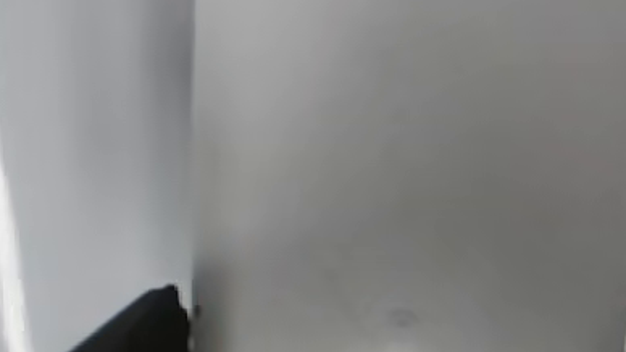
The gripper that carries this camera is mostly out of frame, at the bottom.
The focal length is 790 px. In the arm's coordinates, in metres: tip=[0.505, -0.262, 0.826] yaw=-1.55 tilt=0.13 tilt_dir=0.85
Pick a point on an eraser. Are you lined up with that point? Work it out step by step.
Eraser: at (420, 234)
Going straight down, the gripper lands at: (415, 338)
Error right in the picture ≈ 0.001 m
Error up in the picture ≈ 0.018 m
Picture right, in the arm's axes = (cos(yaw), sin(yaw)) = (cos(-1.55), sin(-1.55)) = (0.021, -1.000)
Picture up, in the arm's axes = (-sin(yaw), cos(yaw)) = (1.000, 0.021)
Move = error right × picture right + error up × picture up = 0.001 × (0.021, -1.000) + 0.018 × (1.000, 0.021) = (0.018, -0.001) m
Goal = tip + move = (0.505, -0.262) + (0.018, -0.001) = (0.523, -0.263) m
Distance to move = √(0.018² + (-0.001)²) = 0.018 m
Lined up (within 0.02 m)? 0.018 < 0.02, so yes
